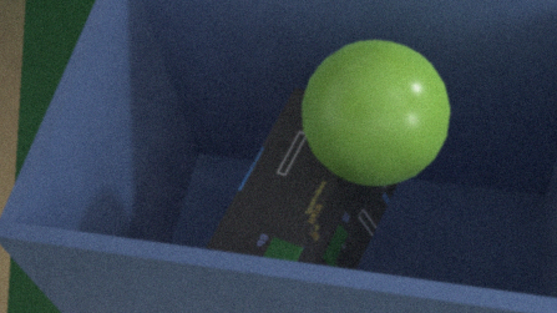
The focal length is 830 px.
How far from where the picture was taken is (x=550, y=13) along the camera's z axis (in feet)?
1.55

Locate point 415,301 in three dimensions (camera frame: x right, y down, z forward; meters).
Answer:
(0.063, 0.066, 0.378)

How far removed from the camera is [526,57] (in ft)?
1.67

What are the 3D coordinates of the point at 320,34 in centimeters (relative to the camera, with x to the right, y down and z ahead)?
(2.7, -7.8, 53.2)

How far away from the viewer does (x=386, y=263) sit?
2.036ft

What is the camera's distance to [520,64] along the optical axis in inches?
20.23

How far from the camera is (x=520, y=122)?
0.56 meters

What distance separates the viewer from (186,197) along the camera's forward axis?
0.68 m

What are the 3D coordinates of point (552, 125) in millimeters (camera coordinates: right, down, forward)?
(187, -21, 559)

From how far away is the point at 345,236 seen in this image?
20.30 inches

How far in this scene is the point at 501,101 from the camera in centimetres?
54.9

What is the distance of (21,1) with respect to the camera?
0.83 metres
